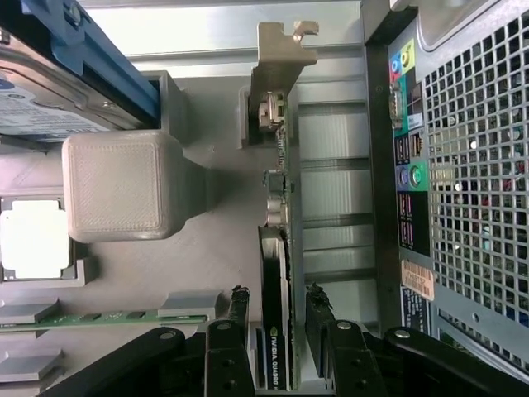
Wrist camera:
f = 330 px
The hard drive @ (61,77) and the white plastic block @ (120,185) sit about 0.05m from each other.
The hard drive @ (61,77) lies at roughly 0.10m from the camera.
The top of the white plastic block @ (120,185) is 0.14m above the table.
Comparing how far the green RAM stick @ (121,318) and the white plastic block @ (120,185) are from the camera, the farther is the green RAM stick.
